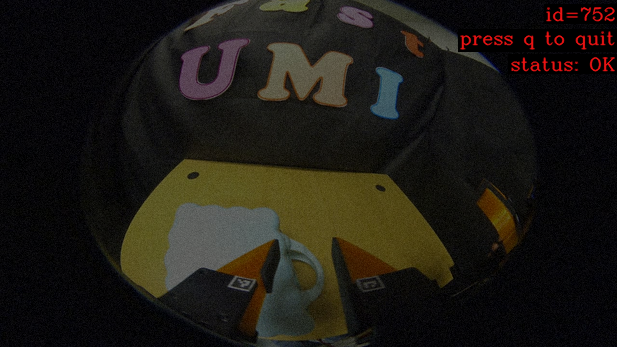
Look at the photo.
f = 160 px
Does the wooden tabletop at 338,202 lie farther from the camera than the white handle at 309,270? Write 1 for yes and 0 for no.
1
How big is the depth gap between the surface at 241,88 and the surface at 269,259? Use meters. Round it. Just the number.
0.34
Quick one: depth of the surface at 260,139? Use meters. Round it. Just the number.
0.59
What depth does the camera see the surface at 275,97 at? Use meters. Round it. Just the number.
0.48
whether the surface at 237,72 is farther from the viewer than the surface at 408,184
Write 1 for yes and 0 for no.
0
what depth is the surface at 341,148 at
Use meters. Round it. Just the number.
0.67
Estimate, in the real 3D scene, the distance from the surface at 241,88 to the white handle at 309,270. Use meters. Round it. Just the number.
0.68
